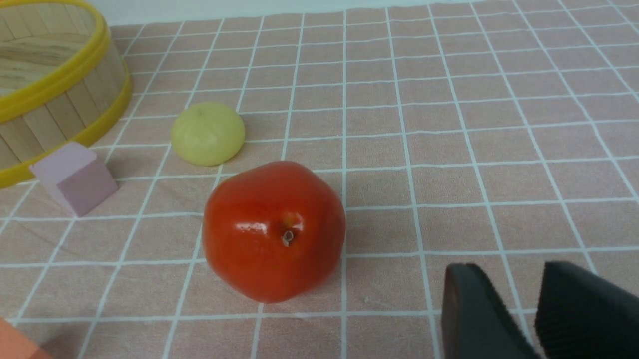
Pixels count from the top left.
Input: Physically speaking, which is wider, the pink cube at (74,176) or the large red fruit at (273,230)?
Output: the large red fruit
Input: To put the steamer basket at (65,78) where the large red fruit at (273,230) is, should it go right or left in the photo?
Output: right
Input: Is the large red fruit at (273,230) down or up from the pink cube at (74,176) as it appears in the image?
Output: down
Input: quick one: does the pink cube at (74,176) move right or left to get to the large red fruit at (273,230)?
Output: right
